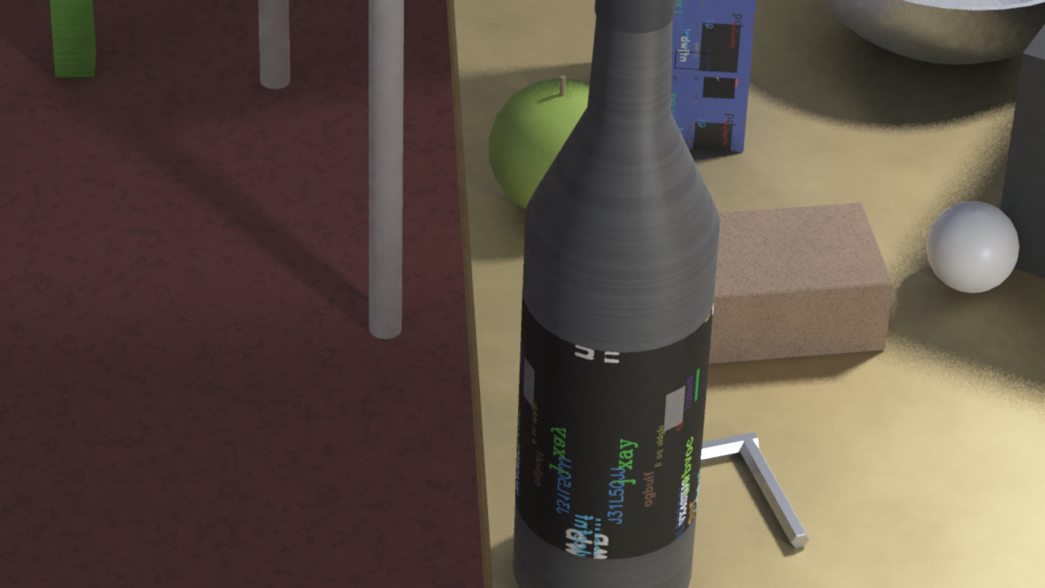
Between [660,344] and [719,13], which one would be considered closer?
[660,344]

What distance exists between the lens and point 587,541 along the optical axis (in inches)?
54.40

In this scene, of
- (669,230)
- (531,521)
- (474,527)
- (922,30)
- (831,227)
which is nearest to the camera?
(669,230)

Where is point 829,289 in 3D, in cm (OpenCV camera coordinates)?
(13.8, -0.2, 152.9)

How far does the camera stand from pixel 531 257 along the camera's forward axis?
1319mm

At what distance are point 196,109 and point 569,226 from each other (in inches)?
74.41

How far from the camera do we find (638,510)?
1.37 metres

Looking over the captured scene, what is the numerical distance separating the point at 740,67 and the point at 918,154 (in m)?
0.10

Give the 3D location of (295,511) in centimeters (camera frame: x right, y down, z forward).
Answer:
(-18.3, 17.5, 273.1)

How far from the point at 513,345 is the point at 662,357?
0.24 meters

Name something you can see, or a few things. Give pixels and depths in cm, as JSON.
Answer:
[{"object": "hex key", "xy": [762, 478], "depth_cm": 147.7}, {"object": "ball", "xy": [972, 246], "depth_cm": 156.4}]

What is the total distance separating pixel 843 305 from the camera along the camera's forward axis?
1536 mm

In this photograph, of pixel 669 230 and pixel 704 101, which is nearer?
pixel 669 230

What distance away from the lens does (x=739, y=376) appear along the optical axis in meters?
1.54

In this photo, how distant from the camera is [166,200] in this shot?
3045 millimetres

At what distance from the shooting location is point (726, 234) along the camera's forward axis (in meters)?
1.56

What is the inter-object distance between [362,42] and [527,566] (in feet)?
6.14

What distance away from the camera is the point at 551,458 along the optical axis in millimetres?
1364
